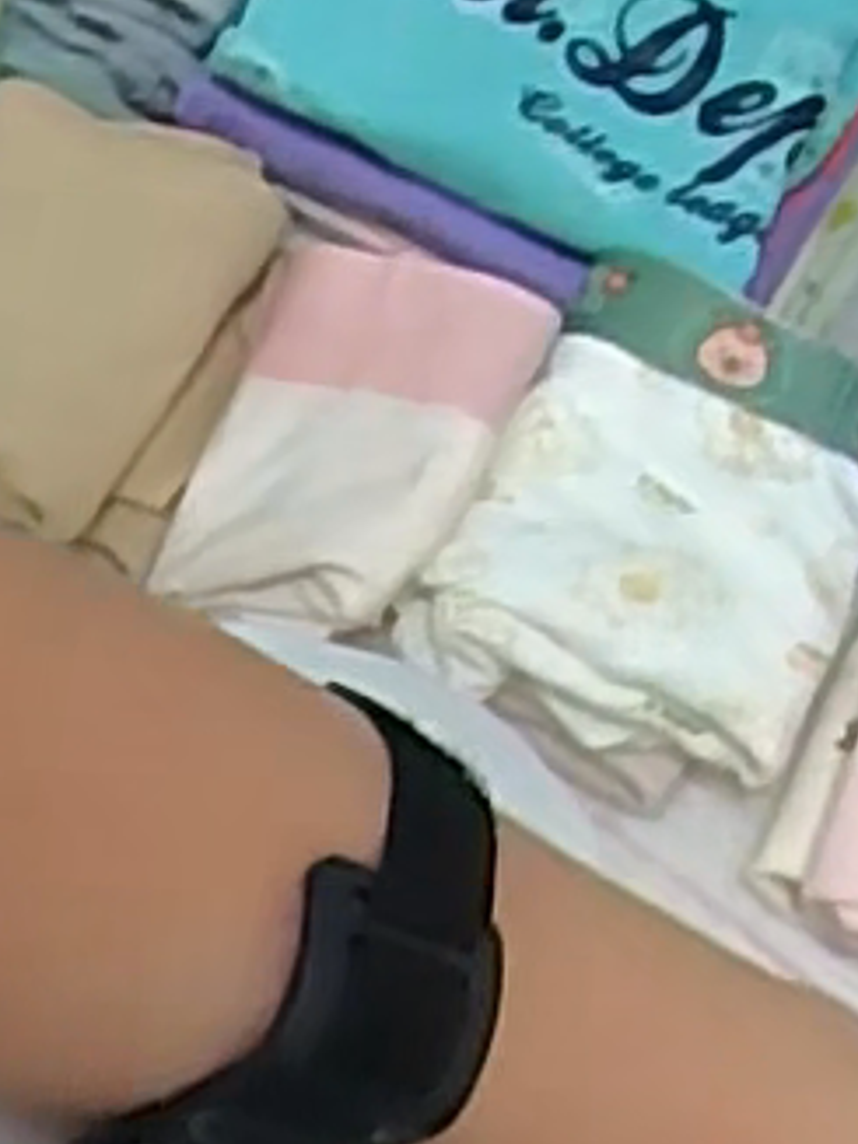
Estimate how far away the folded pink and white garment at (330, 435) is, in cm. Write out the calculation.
Edge pixels: (425, 253), (267, 616)
Physical span ≈ 9.3 cm
Span in pixels = √((425 − 267)² + (616 − 253)²) = 396 px
Focal length ≈ 2150 px
Distance = focal length × physical span ÷ span in pixels = 2150 × 9.3 ÷ 396 = 50.5 cm
